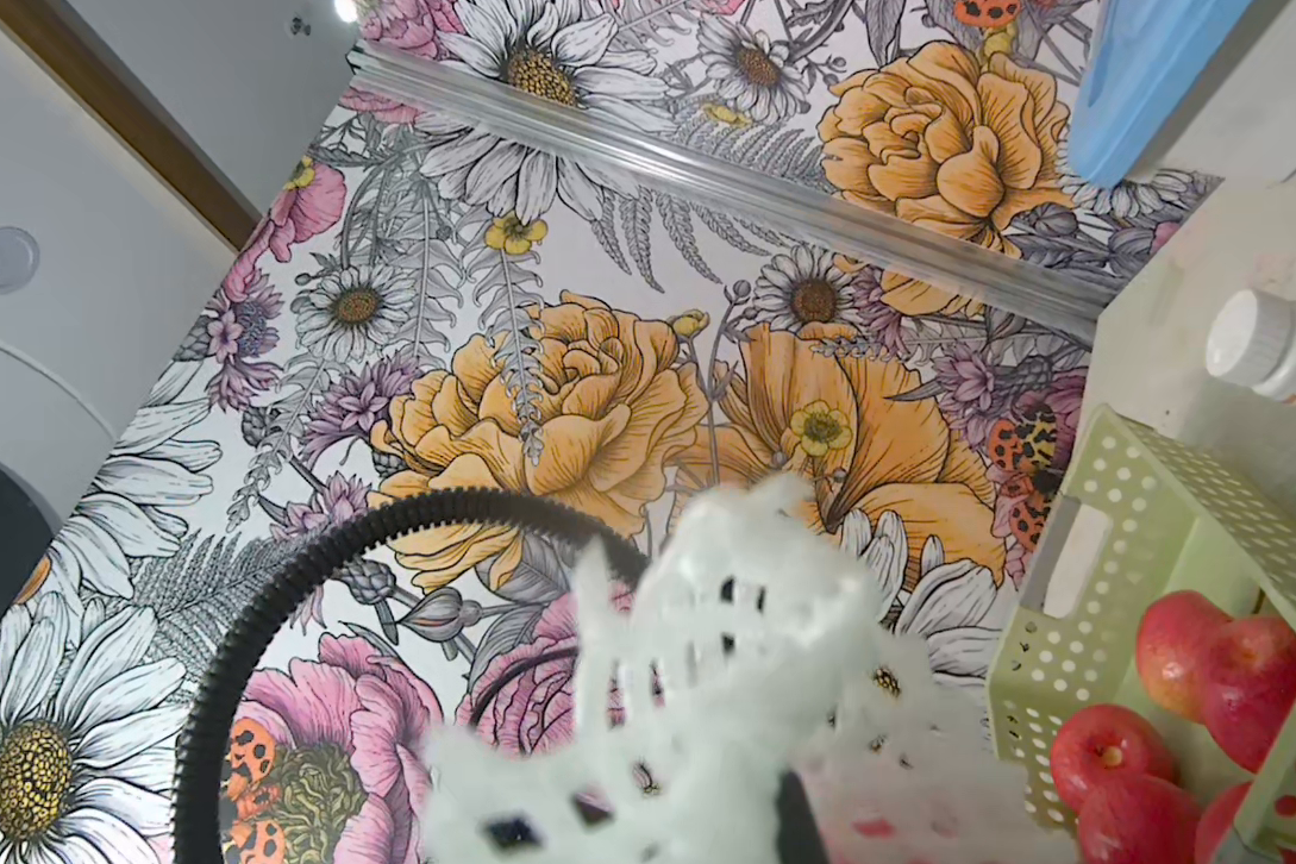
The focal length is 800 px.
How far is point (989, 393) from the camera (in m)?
0.861
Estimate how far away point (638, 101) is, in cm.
91.9
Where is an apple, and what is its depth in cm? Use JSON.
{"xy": [1104, 745], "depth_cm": 43.7}
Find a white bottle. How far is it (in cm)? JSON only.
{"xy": [1271, 349], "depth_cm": 35.3}
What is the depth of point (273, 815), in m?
0.708
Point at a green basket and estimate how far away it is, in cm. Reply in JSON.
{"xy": [1041, 676], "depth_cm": 54.4}
